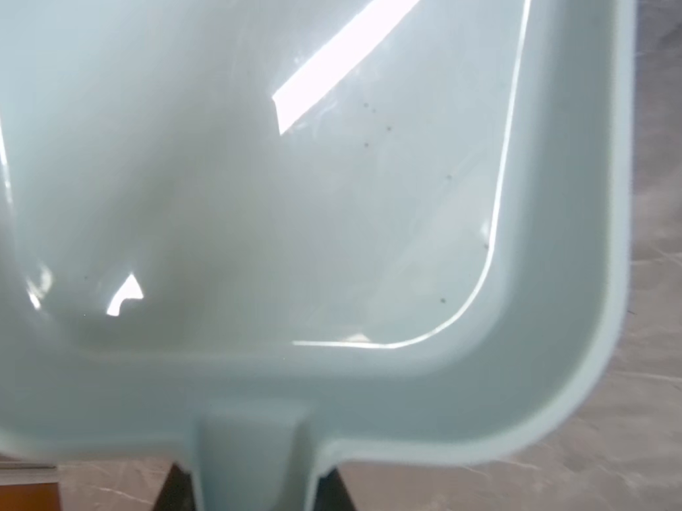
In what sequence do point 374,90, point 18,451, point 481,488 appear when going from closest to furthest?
point 18,451, point 374,90, point 481,488

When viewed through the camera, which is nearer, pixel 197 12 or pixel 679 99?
pixel 197 12

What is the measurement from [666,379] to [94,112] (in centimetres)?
36.9

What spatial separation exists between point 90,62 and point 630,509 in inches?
14.78

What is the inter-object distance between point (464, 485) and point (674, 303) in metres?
0.182

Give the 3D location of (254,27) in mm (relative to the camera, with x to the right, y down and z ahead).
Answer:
(-18, -44, 85)

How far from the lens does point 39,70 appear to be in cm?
7.5

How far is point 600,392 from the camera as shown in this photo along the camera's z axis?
0.348m

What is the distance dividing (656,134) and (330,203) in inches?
14.47

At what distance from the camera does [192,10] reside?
0.080 meters

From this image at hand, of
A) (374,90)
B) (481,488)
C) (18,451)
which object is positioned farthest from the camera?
(481,488)

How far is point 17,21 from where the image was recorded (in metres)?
0.072

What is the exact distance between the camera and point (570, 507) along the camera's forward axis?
0.339 m

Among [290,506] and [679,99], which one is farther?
[679,99]

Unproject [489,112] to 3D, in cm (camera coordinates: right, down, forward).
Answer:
(2.9, -2.8, 9.7)

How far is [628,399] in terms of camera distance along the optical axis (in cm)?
34.1

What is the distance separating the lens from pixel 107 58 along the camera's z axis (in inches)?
3.07

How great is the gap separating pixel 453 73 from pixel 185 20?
56 millimetres

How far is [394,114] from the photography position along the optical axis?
3.74 inches

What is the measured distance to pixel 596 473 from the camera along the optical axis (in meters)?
0.338

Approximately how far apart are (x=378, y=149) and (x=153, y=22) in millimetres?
52

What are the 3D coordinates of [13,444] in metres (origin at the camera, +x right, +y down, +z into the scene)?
(-0.054, 0.029, 0.067)

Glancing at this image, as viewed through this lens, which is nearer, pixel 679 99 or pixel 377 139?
pixel 377 139
